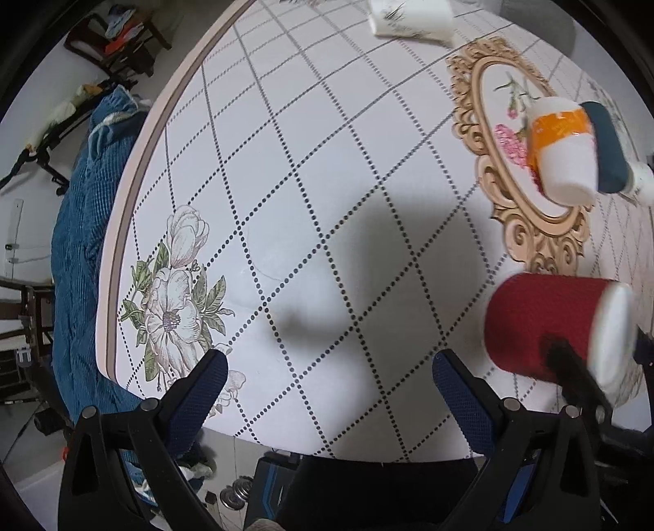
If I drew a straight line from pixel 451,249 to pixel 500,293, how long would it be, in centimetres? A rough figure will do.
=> Just about 7 cm.
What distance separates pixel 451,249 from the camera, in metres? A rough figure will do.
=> Approximately 0.21 m.
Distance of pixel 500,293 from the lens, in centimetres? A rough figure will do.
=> Depth: 20 cm.
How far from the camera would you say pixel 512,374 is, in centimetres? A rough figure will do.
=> 20 cm from the camera.
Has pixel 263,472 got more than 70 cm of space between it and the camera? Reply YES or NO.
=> YES
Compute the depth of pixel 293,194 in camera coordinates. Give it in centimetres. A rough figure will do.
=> The depth is 22 cm.
